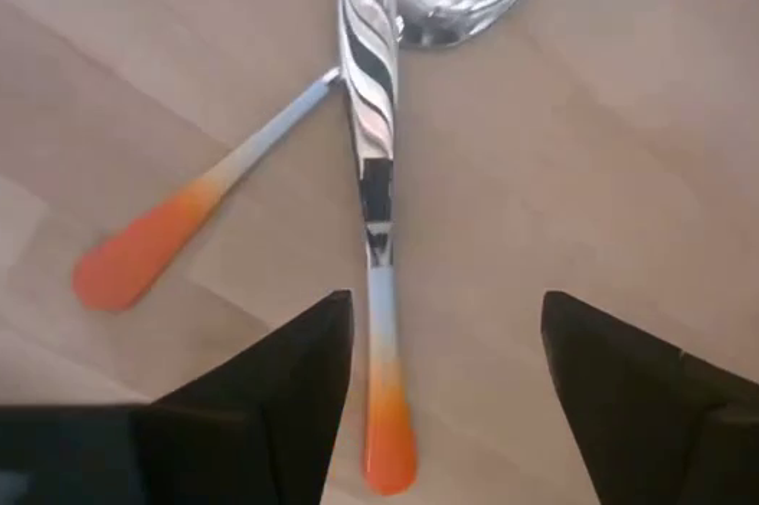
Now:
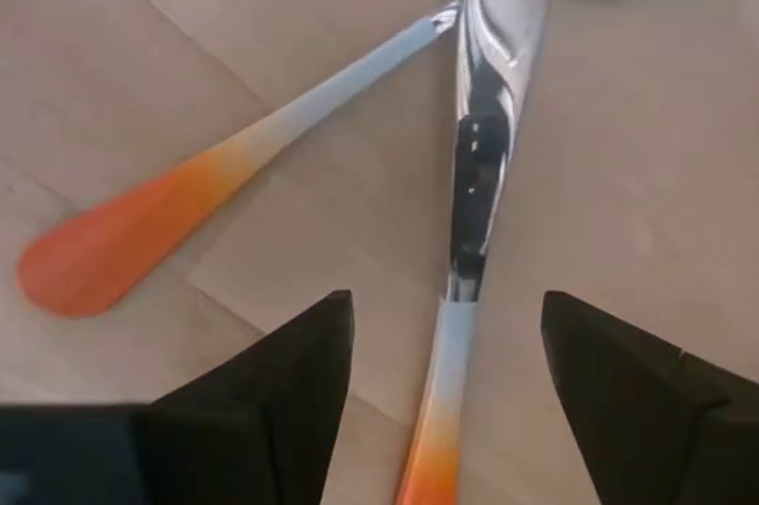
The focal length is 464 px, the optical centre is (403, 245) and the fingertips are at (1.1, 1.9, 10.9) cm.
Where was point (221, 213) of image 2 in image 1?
[204, 227]
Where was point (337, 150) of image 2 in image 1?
[278, 174]
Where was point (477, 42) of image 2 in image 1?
[355, 107]
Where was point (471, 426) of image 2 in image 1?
[411, 370]
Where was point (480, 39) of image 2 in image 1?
[356, 106]
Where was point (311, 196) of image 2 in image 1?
[265, 209]
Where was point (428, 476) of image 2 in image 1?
[384, 416]
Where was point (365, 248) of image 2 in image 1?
[308, 242]
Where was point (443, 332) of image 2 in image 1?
[372, 289]
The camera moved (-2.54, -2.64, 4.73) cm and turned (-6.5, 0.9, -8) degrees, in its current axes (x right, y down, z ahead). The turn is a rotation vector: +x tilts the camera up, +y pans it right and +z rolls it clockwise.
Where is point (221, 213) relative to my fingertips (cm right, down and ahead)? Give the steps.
Match in image 1: (204, 227)
Lens distortion: small
With the camera's turn undone = (204, 227) rotated by (6.5, -0.9, 8) degrees = (201, 145)
Shift in y = 145 - 213 = -68 px
Pixels from centre = 145 - 245 = -100 px
Depth = (focal length · move down - pixels from centre · move ahead) / shift = (464 · (-2.64) - (-100) · 4.73) / (-68) = (-1224.96 - (-473)) / (-68) = -751.96 / (-68) = 11.1 cm
Right of the camera = (x - centre x) · depth / focal length = (221 - 403) · 11.1 / 464 = -4.4 cm
Down from the camera = (y - centre y) · depth / focal length = (213 - 245) · 11.1 / 464 = -0.8 cm
From the fingertips = (right, down, depth) - fingertips = (-4.4, -0.8, 11.1) - (1.1, 1.9, 10.9) = (-5.5, -2.7, 0.2) cm
Would the fingertips close on that exact spot? no
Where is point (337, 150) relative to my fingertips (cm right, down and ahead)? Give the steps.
Match in image 1: (278, 174)
Lens distortion: small
With the camera's turn undone = (278, 174) rotated by (6.5, -0.9, 8) degrees = (282, 101)
Shift in x = 282 - 337 = -55 px
Pixels from centre = 282 - 403 = -121 px
Depth = (focal length · move right - pixels from centre · move ahead) / shift = (464 · (-2.54) - (-121) · 4.73) / (-55) = (-1178.56 - (-572.33)) / (-55) = -606.23 / (-55) = 11.0 cm
Right of the camera = (x - centre x) · depth / focal length = (337 - 403) · 11.0 / 464 = -1.6 cm
Down from the camera = (y - centre y) · depth / focal length = (150 - 245) · 11.0 / 464 = -2.3 cm
From the fingertips = (right, down, depth) - fingertips = (-1.6, -2.3, 11.0) - (1.1, 1.9, 10.9) = (-2.7, -4.2, 0.1) cm
Would the fingertips close on that exact spot? no
